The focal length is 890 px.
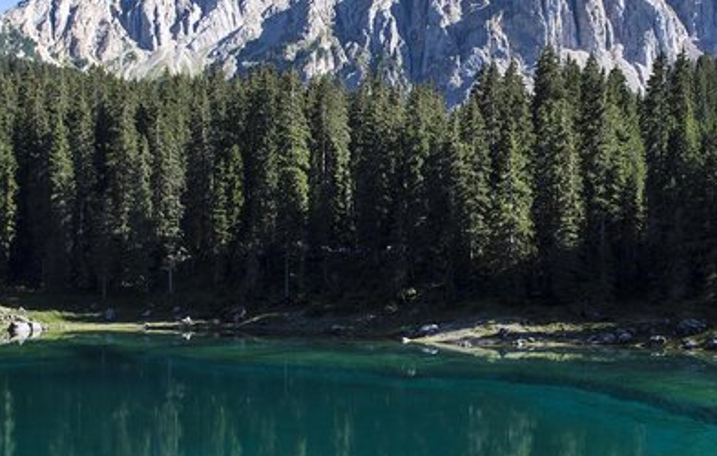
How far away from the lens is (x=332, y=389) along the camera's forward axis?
49078 millimetres

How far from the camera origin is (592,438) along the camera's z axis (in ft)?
112

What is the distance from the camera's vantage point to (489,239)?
2978 inches

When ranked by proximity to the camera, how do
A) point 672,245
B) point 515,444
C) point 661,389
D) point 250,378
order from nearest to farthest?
point 515,444, point 661,389, point 250,378, point 672,245

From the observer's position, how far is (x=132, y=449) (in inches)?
1378

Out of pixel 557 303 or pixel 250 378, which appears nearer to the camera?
pixel 250 378

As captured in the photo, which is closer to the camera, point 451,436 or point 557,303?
point 451,436

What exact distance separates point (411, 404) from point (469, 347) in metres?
24.6

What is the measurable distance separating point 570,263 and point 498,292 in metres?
7.23

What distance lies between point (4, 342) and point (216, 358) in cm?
2205

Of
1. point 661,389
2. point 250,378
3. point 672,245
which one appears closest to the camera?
point 661,389

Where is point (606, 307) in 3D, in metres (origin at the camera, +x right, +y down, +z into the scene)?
(20.52, 6.56, 71.99)

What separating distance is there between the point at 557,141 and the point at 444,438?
47340 mm

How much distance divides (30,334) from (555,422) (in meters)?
57.7

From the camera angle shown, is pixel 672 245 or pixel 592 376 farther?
pixel 672 245

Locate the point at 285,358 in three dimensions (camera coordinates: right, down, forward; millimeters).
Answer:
(-4942, 9102, 63227)

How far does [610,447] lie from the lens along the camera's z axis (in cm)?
3255

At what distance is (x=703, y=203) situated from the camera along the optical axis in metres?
71.2

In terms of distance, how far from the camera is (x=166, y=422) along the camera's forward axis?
133ft

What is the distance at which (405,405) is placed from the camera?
141 feet

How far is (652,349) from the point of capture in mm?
61577

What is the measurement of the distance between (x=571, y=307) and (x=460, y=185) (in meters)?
15.3

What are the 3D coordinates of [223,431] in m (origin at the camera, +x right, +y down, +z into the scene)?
(-5.58, 8.58, 38.49)
